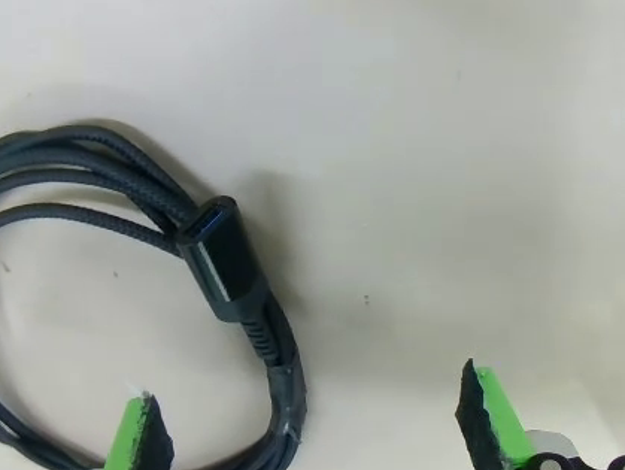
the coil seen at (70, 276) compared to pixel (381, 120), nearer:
Pixel (381, 120).
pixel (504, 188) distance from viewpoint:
6.1 inches.
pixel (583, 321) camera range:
6.9 inches.
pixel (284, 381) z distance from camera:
6.8 inches.
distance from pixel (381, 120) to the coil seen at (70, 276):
4.5 inches.
